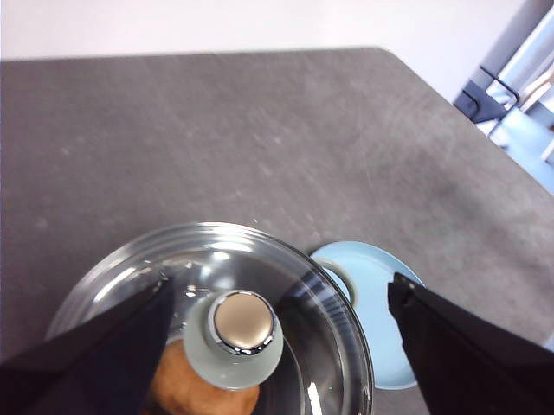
What is the depth value of the point at (99, 30), in cm? Answer in a sentence.
Its depth is about 66.9 centimeters.
What is the depth value of the dark grey table at (260, 139), in cm? Answer in a sentence.
Its depth is about 69.7 centimeters.
What is the depth value of the point at (67, 22), in cm? Answer in a sentence.
Its depth is about 63.0 centimeters.
What is the depth value of the point at (288, 185), in cm? Answer in a sentence.
Its depth is about 64.3 centimeters.
What is the depth value of the point at (162, 342), in cm? Answer in a sentence.
Its depth is about 11.8 centimeters.
What is the depth value of the point at (149, 93), in cm? Answer in a sentence.
Its depth is about 68.7 centimeters.
How far is the point at (149, 93) away from the dark grey table at (260, 139), in cm? Tell me briefly.
Approximately 20.7 centimeters.
